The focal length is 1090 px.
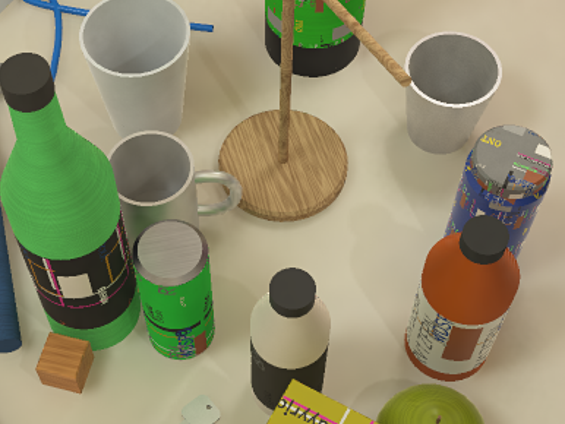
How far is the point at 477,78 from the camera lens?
0.93 metres

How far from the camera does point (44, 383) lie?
32.72 inches

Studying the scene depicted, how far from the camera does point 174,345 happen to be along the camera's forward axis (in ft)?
2.69

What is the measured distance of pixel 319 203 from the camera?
91.0 cm

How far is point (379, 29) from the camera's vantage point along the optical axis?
3.363ft

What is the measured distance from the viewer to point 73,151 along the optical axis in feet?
2.20

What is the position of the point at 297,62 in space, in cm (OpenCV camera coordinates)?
(1.3, -13.3, 98.1)

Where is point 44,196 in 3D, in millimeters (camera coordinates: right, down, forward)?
(-149, -10, 675)

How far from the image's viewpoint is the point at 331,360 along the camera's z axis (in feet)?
2.79

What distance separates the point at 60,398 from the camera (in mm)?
829

